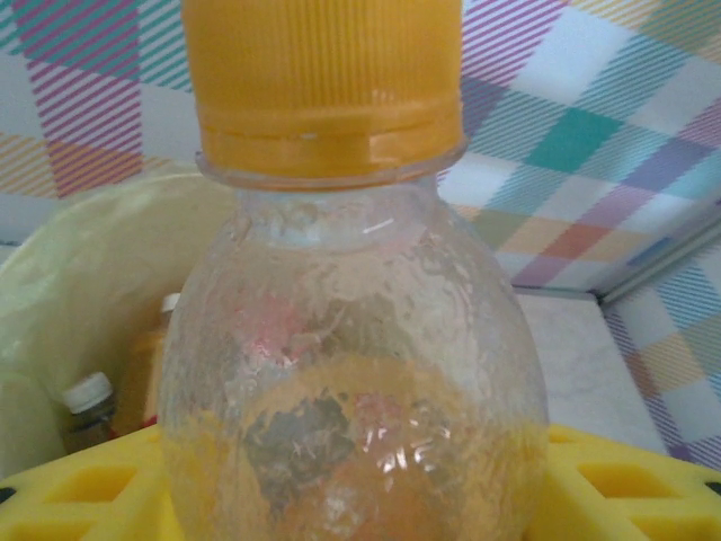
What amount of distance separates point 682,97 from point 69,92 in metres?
0.65

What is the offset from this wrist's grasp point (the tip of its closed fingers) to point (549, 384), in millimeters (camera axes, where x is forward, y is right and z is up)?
(618, 314, -147)

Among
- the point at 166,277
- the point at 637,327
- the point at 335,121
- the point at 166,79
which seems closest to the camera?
the point at 335,121

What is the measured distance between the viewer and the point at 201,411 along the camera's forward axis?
64mm

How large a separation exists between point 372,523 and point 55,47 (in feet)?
1.48

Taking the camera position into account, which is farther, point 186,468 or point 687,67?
point 687,67

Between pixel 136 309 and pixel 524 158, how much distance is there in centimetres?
46.9

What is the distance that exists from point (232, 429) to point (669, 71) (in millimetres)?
592

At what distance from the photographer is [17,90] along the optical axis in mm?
389

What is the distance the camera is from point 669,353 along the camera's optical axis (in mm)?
801

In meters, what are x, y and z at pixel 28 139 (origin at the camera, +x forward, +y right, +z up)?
(0.430, -0.320, 0.131)

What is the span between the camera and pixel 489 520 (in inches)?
2.50

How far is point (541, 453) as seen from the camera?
0.224ft

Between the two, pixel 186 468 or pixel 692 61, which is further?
pixel 692 61

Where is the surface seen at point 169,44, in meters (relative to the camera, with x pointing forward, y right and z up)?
(0.375, -0.158, 0.195)

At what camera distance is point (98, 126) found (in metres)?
0.43

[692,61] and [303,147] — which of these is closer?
[303,147]

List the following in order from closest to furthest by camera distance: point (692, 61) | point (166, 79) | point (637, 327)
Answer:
point (166, 79) < point (692, 61) < point (637, 327)

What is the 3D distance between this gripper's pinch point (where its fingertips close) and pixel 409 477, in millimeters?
35

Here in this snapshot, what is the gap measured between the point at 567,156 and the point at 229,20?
0.59 m

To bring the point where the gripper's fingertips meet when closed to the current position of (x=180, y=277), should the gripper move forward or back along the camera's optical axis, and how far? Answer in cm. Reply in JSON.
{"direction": "forward", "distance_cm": 28.2}

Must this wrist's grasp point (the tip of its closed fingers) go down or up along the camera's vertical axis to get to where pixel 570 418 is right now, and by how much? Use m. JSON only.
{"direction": "down", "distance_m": 0.194}

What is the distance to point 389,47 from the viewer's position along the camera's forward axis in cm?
5.8

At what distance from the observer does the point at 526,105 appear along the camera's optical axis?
0.48m

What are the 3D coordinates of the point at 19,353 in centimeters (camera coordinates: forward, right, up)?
(24.1, -18.4, -4.5)

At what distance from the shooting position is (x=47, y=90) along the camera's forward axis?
393 mm
